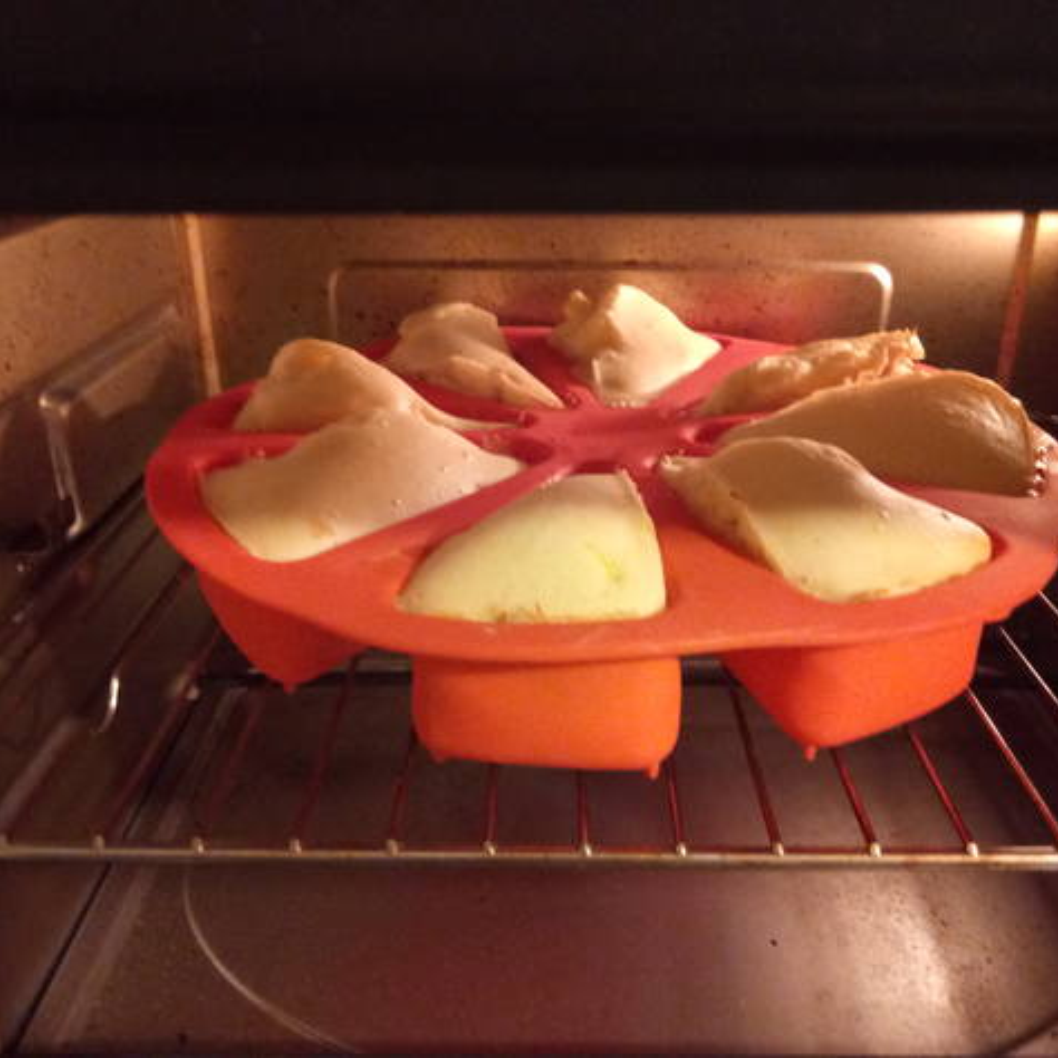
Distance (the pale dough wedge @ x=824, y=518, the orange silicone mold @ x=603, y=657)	79 millimetres
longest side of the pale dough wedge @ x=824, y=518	92 millimetres
